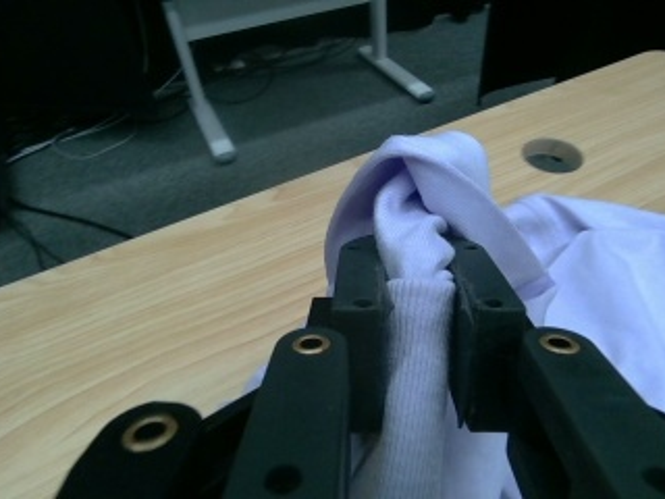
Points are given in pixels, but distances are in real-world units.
The spot at pixel (46,55) lies at a distance from the spot at pixel (46,69) of about five centimetres.
The distance between the lens and the spot at pixel (46,69) is one hundred thirty-eight centimetres.
The photo places the spot at pixel (431,271) at a depth of nine centimetres.
Depth-wise, of the spot at pixel (46,55) and the spot at pixel (416,277), the nearer is the spot at pixel (416,277).
From where the picture was taken, the spot at pixel (225,102) is about one hundred seventy centimetres away.
